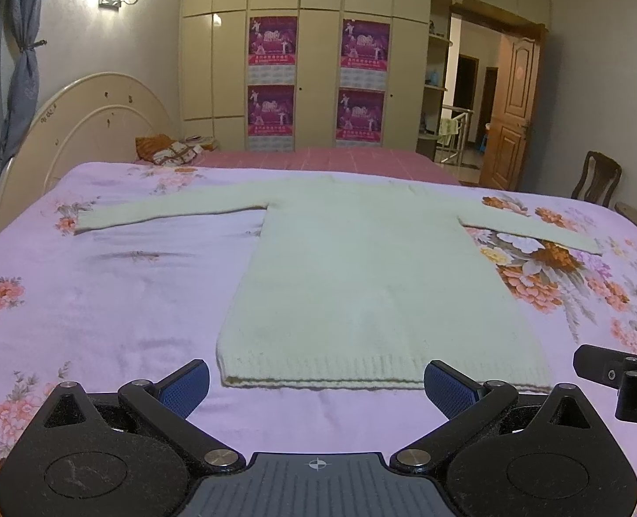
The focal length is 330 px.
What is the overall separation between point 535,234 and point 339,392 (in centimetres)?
57.5

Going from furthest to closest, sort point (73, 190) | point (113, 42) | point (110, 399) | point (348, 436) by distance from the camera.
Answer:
point (113, 42)
point (73, 190)
point (348, 436)
point (110, 399)

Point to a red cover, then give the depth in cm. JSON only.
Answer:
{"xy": [327, 163], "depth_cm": 184.8}

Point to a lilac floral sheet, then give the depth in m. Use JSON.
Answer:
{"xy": [98, 297], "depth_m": 0.355}

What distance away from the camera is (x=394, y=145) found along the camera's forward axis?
278.0 cm

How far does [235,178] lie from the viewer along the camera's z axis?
0.72 metres

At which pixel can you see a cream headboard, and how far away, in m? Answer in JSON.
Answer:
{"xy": [94, 122], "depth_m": 1.298}

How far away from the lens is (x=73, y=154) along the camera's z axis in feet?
3.85

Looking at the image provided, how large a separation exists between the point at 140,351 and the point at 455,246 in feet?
1.57

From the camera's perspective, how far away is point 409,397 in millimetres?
270

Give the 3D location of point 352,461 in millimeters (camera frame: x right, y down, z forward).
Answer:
(7, 42, 59)

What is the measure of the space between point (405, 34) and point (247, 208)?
8.555 feet

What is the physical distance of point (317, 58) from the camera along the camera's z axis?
2.35 meters

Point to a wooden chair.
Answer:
(597, 179)

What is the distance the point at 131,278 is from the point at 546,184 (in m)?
3.39

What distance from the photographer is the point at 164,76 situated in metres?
2.06

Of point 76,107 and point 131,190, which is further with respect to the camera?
point 76,107

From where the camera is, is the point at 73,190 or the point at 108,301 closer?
the point at 108,301

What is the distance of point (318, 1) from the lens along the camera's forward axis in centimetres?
208.1

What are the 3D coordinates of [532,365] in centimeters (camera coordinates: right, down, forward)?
(23.6, 11.2, 29.6)

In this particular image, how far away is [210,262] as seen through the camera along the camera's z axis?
0.44 metres

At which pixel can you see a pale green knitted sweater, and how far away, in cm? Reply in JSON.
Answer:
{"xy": [371, 279], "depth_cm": 42.1}
